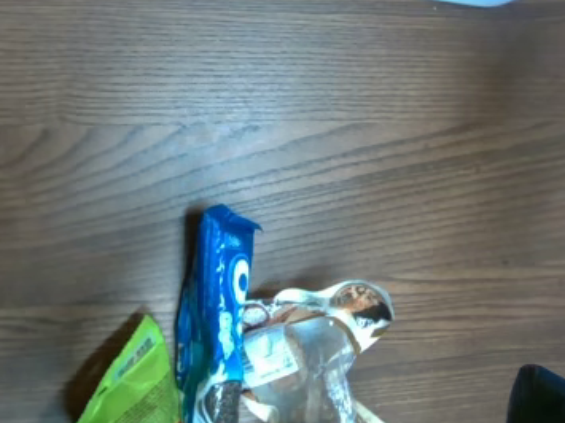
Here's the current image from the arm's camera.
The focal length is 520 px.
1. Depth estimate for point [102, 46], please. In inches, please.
13.6in.
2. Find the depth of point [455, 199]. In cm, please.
43.6cm.
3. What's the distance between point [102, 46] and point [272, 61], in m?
0.122m.
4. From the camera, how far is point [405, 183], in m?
0.421m.
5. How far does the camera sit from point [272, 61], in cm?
38.3cm.
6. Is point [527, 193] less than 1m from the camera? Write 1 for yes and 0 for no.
1
